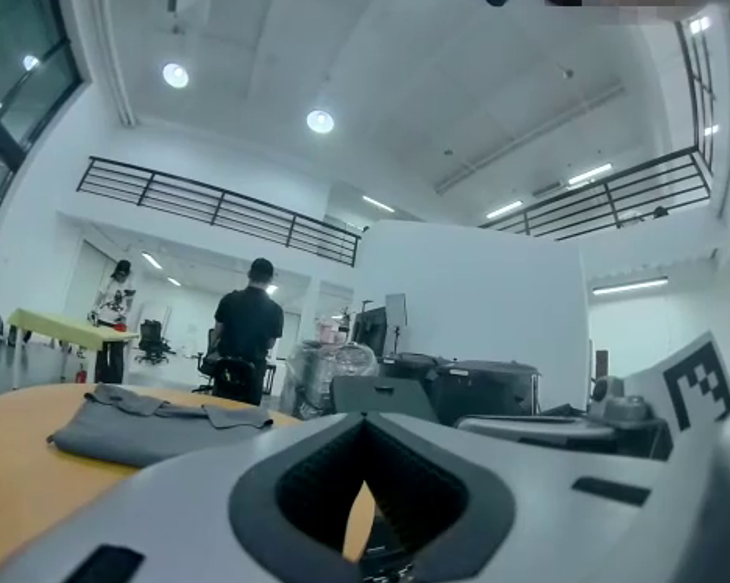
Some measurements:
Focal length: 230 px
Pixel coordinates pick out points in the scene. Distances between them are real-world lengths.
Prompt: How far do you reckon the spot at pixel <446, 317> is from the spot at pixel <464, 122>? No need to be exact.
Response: 183 inches

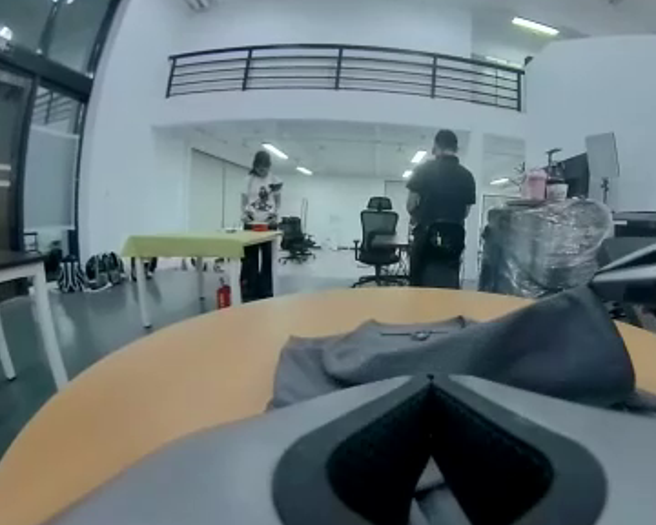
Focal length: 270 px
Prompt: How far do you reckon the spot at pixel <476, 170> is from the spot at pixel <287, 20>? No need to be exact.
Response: 162 inches

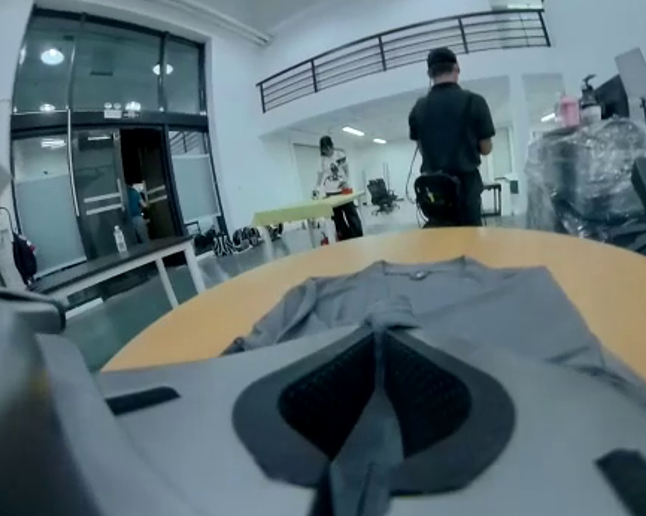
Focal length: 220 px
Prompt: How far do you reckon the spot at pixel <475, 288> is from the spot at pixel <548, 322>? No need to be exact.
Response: 5 inches

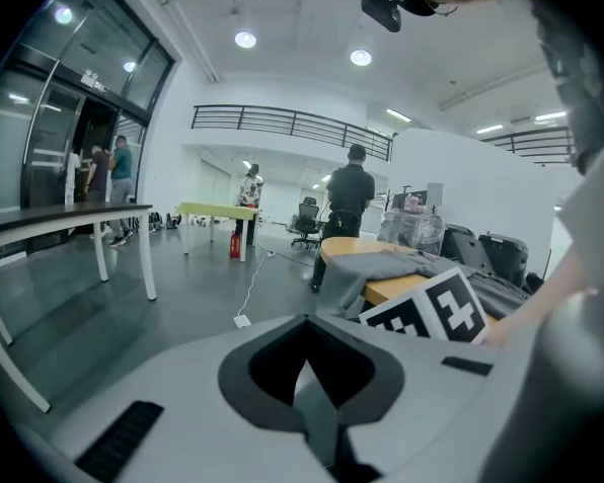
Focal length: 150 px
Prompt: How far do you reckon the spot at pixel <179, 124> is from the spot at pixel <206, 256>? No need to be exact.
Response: 159 inches

